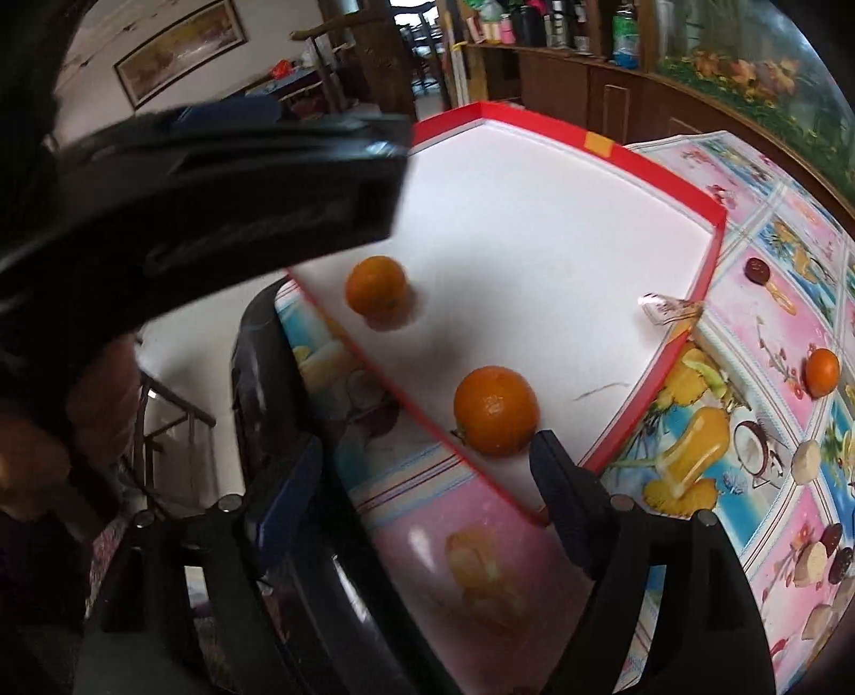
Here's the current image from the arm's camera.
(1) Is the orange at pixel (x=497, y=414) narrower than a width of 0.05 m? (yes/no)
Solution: yes
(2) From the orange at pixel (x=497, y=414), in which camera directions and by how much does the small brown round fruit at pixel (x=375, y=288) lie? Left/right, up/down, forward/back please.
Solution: left: 0.051 m, up: 0.054 m, forward: 0.039 m
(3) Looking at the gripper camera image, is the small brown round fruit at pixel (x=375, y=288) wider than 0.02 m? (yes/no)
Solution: yes
